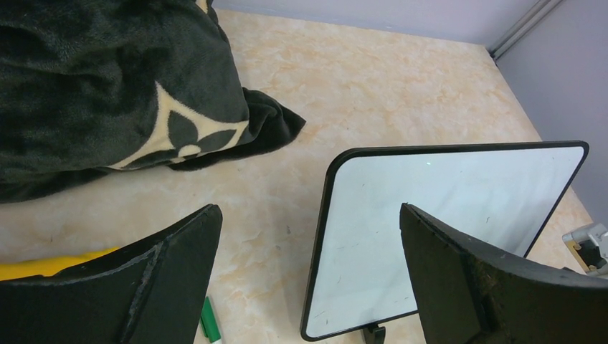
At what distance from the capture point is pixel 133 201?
33.5 centimetres

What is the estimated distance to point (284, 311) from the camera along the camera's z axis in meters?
0.335

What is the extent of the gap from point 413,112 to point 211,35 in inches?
14.83

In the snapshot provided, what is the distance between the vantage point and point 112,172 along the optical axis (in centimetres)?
33.9

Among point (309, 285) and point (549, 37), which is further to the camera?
point (549, 37)

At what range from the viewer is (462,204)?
28.4 centimetres

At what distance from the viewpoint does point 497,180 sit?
0.930ft

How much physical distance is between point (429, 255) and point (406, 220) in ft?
0.087

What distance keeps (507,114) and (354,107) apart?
1.253 ft

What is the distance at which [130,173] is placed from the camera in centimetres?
34.7

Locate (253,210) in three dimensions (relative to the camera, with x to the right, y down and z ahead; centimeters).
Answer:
(-6.7, 4.6, 37.6)

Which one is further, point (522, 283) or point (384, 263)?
point (384, 263)

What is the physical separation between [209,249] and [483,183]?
251mm

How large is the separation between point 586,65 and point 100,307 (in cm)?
87.6

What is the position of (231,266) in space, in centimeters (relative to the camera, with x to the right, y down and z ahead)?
(-8.5, 10.3, 33.9)

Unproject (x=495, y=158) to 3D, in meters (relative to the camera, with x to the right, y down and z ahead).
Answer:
(0.161, -0.012, 0.266)

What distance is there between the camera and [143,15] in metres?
0.235

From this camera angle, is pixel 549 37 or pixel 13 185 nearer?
pixel 13 185

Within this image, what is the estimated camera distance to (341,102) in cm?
51.1

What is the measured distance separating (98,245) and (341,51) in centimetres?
48.1

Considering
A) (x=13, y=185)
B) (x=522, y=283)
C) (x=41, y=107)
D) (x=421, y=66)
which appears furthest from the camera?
(x=421, y=66)

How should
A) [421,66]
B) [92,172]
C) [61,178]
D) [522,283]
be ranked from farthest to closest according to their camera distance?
[421,66], [92,172], [61,178], [522,283]

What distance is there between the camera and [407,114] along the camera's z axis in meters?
0.550
